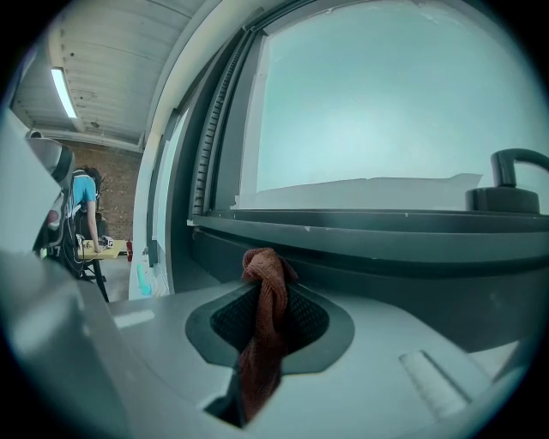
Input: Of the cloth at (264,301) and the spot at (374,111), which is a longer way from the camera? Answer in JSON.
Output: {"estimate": "spot at (374,111)"}
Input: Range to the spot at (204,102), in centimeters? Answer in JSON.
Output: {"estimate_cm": 21}
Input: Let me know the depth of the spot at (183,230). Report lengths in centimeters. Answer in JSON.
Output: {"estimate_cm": 21}
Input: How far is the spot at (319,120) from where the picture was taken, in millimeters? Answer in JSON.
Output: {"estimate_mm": 162}
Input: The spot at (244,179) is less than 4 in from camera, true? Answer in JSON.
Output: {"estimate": false}
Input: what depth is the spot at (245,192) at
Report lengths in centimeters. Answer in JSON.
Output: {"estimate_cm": 25}
